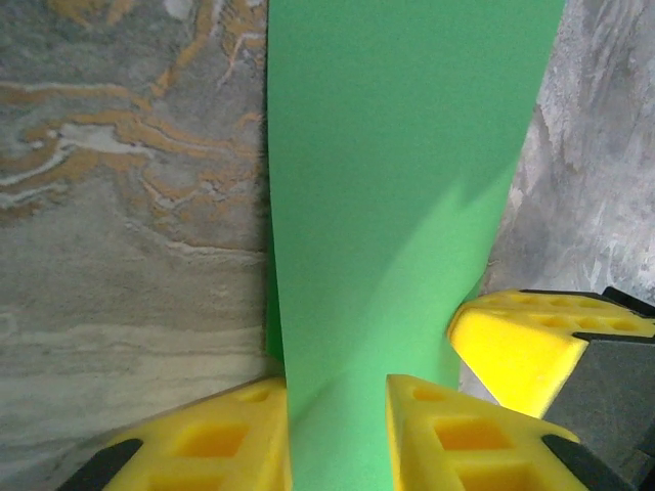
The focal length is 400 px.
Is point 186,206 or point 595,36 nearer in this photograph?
point 186,206

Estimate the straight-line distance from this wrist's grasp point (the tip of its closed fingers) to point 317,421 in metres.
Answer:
0.021

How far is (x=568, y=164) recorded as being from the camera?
7.22 inches

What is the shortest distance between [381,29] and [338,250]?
1.83 inches

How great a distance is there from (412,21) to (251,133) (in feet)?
0.145

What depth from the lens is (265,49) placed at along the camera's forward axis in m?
0.065

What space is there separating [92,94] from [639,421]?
0.163 meters

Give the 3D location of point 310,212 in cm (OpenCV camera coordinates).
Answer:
(-0.5, -0.7, 8.3)

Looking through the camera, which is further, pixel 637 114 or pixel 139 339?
pixel 637 114

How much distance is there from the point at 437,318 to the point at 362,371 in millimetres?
37

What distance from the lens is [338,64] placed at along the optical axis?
75 millimetres

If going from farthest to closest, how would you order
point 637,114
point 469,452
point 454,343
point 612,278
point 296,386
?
1. point 612,278
2. point 637,114
3. point 454,343
4. point 296,386
5. point 469,452

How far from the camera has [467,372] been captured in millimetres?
178

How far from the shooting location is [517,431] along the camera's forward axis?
0.210ft

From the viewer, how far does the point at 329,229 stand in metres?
0.088

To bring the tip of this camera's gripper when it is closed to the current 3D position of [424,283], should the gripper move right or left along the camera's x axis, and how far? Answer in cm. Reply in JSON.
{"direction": "right", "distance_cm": 2.7}

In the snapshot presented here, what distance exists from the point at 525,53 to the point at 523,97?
0.014 m

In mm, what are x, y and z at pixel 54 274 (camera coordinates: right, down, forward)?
(-38, 4, 55)

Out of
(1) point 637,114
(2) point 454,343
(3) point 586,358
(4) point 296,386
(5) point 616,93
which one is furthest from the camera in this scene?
(1) point 637,114

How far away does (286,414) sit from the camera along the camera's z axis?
0.081 metres

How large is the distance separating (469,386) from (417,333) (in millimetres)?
75

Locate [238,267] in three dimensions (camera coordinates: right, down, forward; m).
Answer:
(-0.018, 0.004, 0.076)

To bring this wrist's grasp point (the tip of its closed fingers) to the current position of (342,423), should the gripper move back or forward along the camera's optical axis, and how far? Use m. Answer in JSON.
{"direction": "forward", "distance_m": 0.025}

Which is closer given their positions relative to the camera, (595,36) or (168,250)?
(168,250)

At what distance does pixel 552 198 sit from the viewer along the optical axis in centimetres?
18.3

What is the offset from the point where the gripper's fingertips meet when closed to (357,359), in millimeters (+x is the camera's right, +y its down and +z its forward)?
(6, -3, 19)

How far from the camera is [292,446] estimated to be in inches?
4.07
